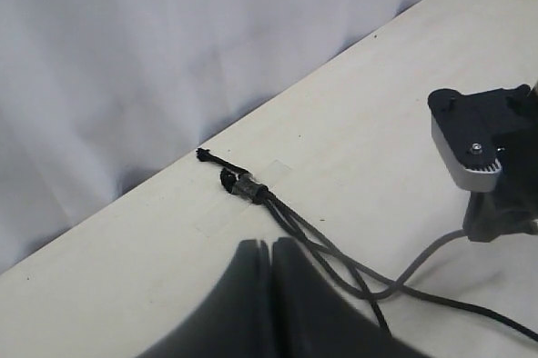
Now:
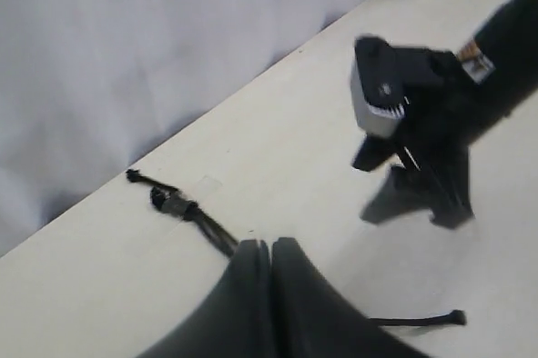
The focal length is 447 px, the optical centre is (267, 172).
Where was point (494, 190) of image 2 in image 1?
out of view
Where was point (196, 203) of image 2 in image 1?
[266, 187]
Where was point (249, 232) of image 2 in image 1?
[321, 220]
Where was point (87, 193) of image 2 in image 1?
[159, 169]
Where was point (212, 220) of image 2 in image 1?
[283, 205]
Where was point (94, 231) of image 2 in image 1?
[165, 207]
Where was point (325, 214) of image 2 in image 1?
[402, 208]
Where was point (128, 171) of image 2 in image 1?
[198, 150]
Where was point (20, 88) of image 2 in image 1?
[107, 60]
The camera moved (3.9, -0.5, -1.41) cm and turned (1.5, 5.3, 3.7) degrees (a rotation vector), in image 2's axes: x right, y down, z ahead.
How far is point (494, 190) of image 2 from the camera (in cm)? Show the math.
In image 1: out of view, so can't triangulate
Depth by eye: about 55.0 cm
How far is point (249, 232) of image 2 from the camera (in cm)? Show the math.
In image 1: (321, 220)
Lens distortion: small
Corrected for the turn = (321, 220) rotated by (-1.5, -5.3, -3.7) degrees = (283, 229)
Shift in x = 283 - 249 = 34 px
Pixels from centre = 283 - 267 = 16 px
Depth = (focal length * move right - pixels from centre * move ahead) / shift = (447 * 3.9 - 16 * (-1.41)) / 34 = (1743.3 - (-22.56)) / 34 = 1765.86 / 34 = 51.9 cm
